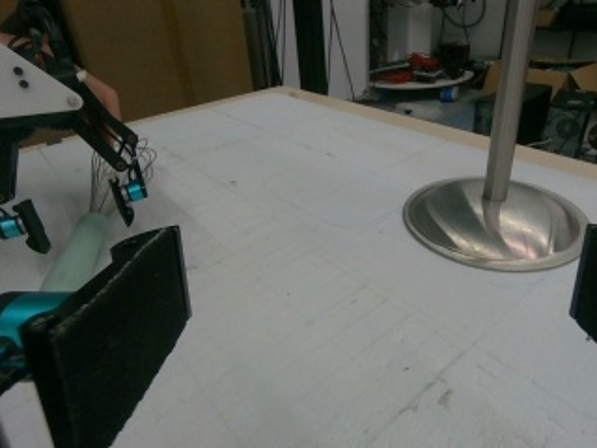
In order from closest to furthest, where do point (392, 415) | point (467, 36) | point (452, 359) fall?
point (392, 415)
point (452, 359)
point (467, 36)

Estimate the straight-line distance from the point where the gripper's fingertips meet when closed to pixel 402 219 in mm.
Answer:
241

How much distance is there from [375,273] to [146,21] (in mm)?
1886

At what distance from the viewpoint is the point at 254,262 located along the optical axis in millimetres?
311

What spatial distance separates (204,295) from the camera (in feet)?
0.933

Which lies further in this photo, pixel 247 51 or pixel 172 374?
pixel 247 51

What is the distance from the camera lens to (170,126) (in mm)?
630

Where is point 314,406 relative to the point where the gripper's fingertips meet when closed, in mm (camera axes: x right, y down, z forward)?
(-11, 85, 91)

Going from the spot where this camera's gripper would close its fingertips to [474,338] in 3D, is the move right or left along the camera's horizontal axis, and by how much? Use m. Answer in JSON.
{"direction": "right", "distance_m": 0.082}

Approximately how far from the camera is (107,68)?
5.776ft

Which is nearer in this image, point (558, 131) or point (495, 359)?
point (495, 359)

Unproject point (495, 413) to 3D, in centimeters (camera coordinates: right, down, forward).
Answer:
(9.4, 9.1, 18.6)

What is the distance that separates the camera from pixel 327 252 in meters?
0.312

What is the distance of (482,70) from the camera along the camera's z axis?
2970mm

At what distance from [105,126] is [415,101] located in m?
2.926

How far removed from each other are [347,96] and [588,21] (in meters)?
1.494

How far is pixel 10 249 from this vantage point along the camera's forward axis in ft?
1.201

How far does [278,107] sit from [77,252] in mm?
438

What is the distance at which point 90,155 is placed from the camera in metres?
0.550

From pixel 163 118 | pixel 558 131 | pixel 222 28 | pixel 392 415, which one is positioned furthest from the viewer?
pixel 222 28

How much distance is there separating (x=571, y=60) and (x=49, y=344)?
10.353 ft

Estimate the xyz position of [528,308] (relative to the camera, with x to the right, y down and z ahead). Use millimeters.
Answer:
(143, 53, 238)

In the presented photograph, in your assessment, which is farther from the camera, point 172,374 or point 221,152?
point 221,152

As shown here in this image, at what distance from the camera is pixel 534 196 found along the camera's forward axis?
33.6 centimetres

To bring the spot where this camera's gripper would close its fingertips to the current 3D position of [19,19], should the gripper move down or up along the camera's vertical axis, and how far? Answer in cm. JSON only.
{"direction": "up", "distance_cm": 14.4}

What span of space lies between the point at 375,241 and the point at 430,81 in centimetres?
285.0

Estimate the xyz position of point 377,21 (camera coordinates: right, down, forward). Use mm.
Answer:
(588, -1493, 2935)
